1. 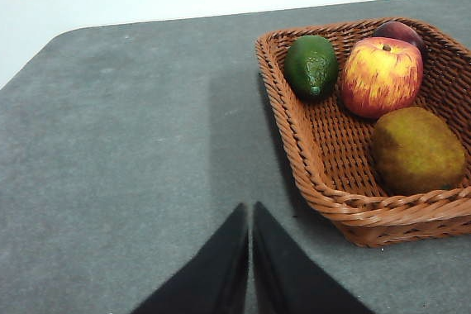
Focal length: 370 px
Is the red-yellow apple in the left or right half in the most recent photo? Right
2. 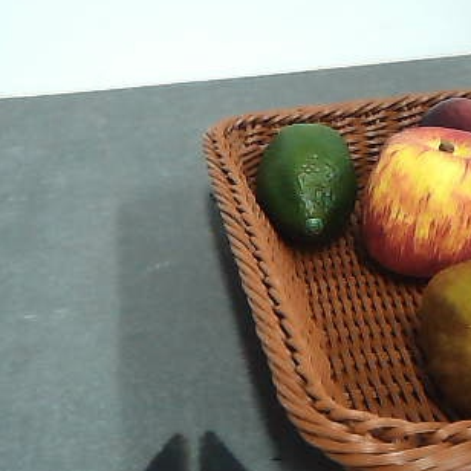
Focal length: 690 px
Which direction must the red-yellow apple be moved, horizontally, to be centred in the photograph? Left
